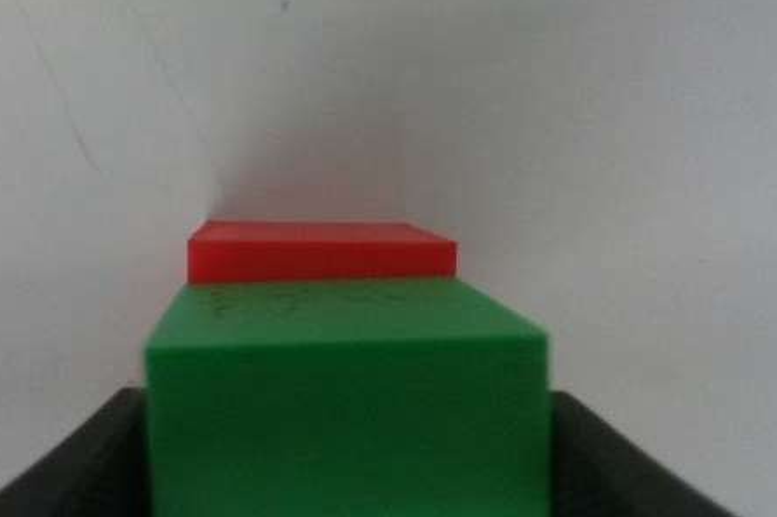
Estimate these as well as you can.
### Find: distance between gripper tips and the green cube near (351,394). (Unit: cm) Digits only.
2.7

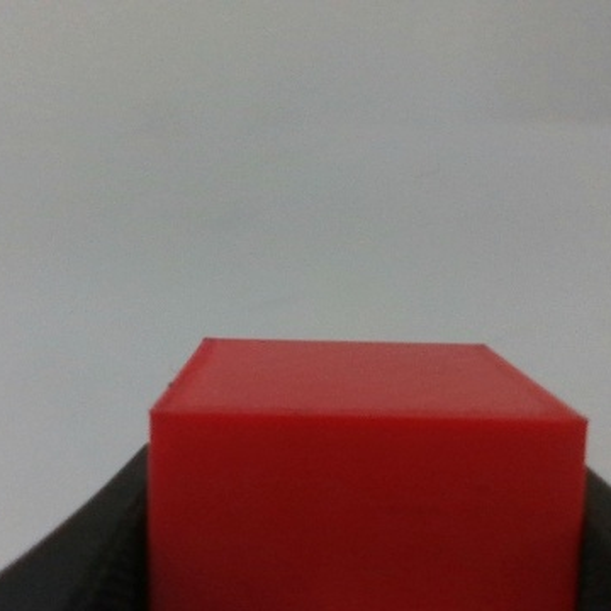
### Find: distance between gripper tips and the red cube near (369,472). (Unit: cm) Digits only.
2.8

